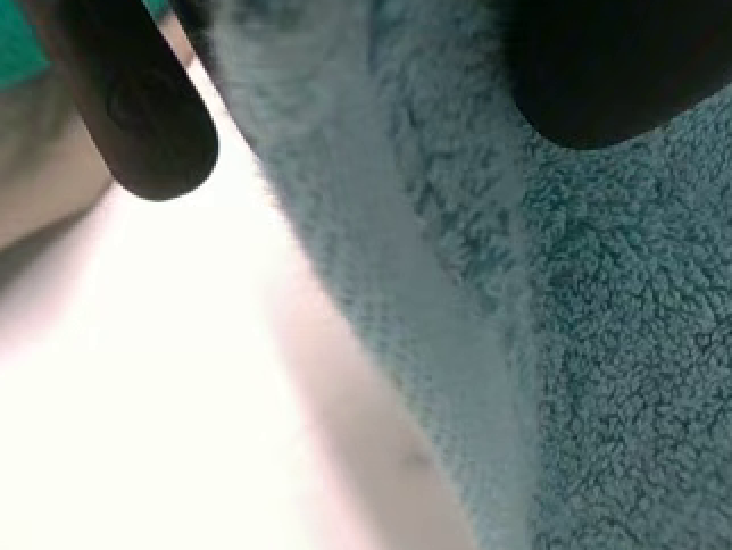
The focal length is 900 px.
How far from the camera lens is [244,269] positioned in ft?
0.958

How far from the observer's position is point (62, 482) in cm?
28.4

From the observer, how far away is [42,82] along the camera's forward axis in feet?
1.156

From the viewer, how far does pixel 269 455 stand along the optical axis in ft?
0.804

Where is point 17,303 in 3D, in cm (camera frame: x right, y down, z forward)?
(-13.6, 1.0, 35.6)

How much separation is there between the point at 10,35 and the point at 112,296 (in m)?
0.096

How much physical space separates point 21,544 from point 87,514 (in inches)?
1.04

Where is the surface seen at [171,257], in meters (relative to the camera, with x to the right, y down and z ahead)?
(-0.068, -0.007, 0.317)

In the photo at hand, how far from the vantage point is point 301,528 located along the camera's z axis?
0.227m

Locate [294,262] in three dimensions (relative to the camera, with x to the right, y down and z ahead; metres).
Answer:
(-0.022, -0.004, 0.280)

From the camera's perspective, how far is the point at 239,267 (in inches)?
11.58

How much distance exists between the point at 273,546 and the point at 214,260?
0.106m

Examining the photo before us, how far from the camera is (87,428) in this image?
0.957 ft

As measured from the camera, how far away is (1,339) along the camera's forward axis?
0.347 metres

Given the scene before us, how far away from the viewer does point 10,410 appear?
1.049 ft
